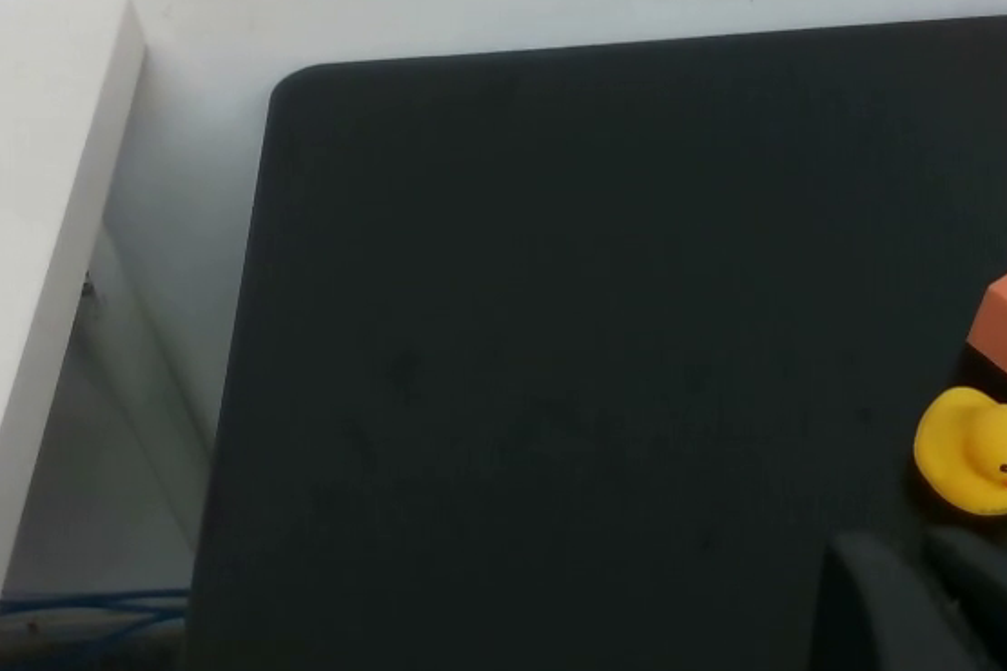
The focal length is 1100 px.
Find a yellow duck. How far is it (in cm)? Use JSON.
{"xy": [980, 448], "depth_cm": 45.3}
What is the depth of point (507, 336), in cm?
55.6
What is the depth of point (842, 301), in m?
0.558
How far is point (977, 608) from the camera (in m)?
0.100
